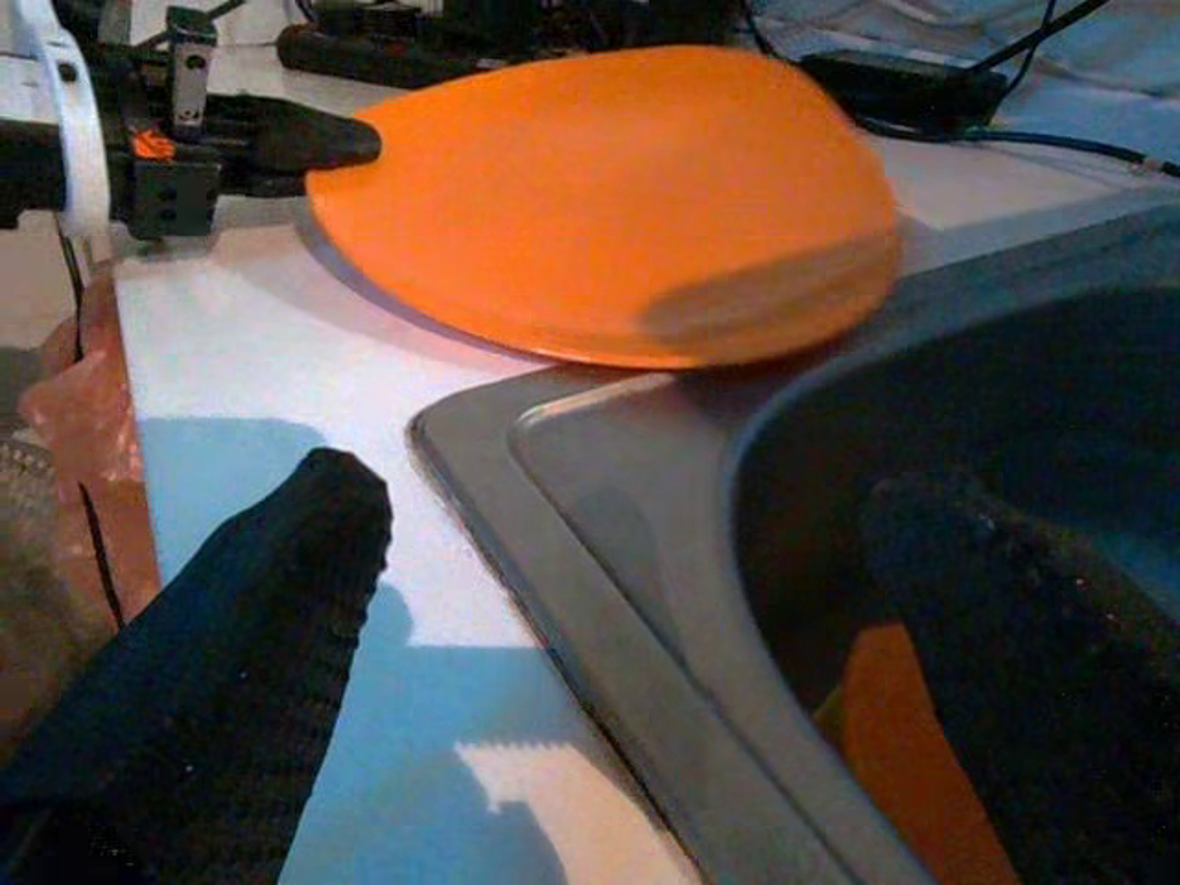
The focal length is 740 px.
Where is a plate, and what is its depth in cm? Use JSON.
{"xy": [609, 194], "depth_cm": 31.0}
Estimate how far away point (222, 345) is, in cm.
25.7
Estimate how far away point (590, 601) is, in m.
0.16
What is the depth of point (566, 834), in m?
0.13
